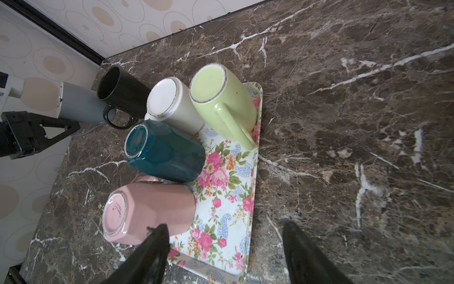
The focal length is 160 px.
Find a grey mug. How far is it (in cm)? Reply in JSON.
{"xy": [78, 106], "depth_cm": 33.8}
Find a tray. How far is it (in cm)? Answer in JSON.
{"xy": [245, 196], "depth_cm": 24.7}
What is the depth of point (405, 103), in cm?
19.9
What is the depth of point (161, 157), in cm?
22.0
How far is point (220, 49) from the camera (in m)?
0.370
